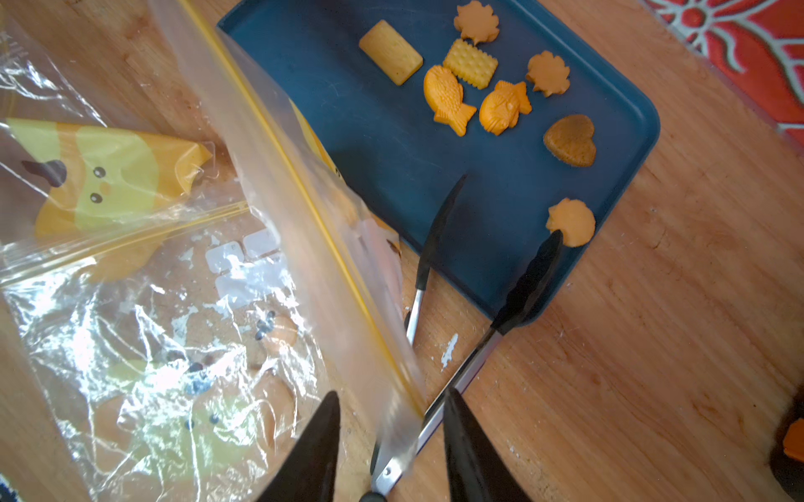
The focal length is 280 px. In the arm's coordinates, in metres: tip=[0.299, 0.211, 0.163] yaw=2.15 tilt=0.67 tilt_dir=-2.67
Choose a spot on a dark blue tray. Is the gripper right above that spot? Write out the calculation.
Dark blue tray: at (391, 142)
Spot straight below the gripper: (379, 345)
Error right in the image ≈ 0.008 m
Error up in the image ≈ 0.171 m
Image right, in the arm's axes = (cos(yaw), sin(yaw)) = (cos(2.15), sin(2.15)) = (-0.547, 0.837)
Image up, in the arm's axes = (-sin(yaw), cos(yaw)) = (-0.837, -0.547)
Move = error right × image right + error up × image up = 0.008 × (-0.547, 0.837) + 0.171 × (-0.837, -0.547) = (-0.148, -0.087) m
Target = tip + move = (0.299, 0.211) + (-0.148, -0.087) = (0.151, 0.124) m
Distance to move = √((-0.148)² + (-0.087)²) = 0.172 m
Lined up (within 0.02 m)? 0.172 ≥ 0.02, so no
